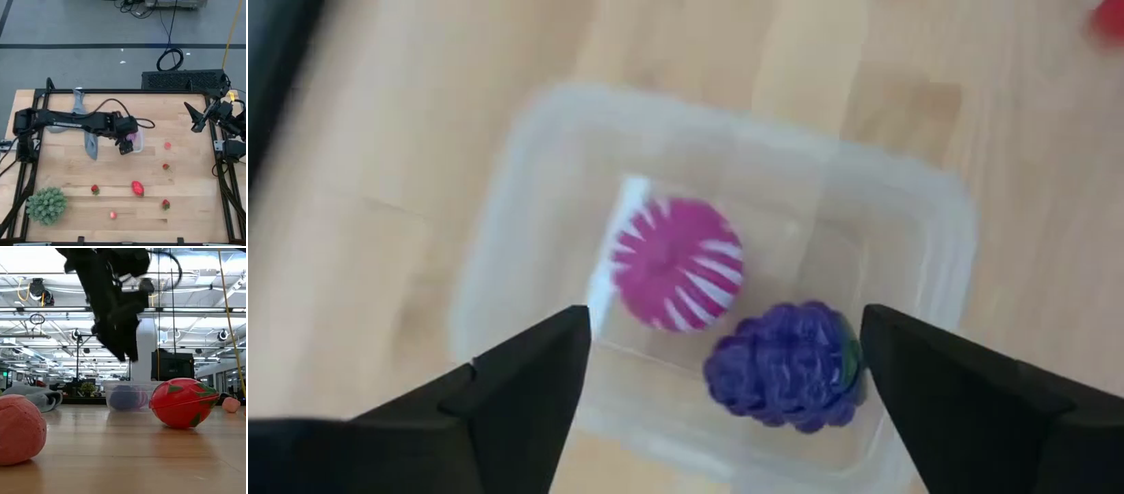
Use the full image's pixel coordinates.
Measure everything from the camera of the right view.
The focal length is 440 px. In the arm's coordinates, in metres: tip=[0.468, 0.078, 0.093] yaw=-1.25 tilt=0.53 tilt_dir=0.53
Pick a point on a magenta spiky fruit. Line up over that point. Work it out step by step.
Magenta spiky fruit: at (677, 265)
Going straight down, the gripper lands at: (738, 327)
Offset right in the image ~ -0.023 m
Offset up in the image ~ 0.023 m
Image right, in the arm's axes = (cos(yaw), sin(yaw)) = (cos(-1.25), sin(-1.25)) = (0.315, -0.949)
Image up, in the arm's axes = (-sin(yaw), cos(yaw)) = (0.949, 0.315)
Move = offset right * image right + offset up * image up = -0.023 * (0.315, -0.949) + 0.023 * (0.949, 0.315) = (0.015, 0.029) m
Goal = tip + move = (0.468, 0.078) + (0.015, 0.029) = (0.483, 0.107) m
Length of the move = sqrt(0.015**2 + 0.029**2) = 0.033 m
Already lined up (within 0.02 m)? 0.033 >= 0.02, so no
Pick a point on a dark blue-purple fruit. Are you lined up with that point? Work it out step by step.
Dark blue-purple fruit: at (783, 367)
Going straight down, the gripper lands at: (738, 327)
Offset right in the image ~ 0.016 m
Offset up in the image ~ -0.015 m
Image right, in the arm's axes = (cos(yaw), sin(yaw)) = (cos(-1.25), sin(-1.25)) = (0.315, -0.949)
Image up, in the arm's axes = (-sin(yaw), cos(yaw)) = (0.949, 0.315)
Move = offset right * image right + offset up * image up = 0.016 * (0.315, -0.949) + (-0.015) * (0.949, 0.315) = (-0.009, -0.020) m
Goal = tip + move = (0.468, 0.078) + (-0.009, -0.020) = (0.459, 0.058) m
Length of the move = sqrt((-0.009)**2 + (-0.020)**2) = 0.022 m
Lined up (within 0.02 m)? 0.022 >= 0.02, so no
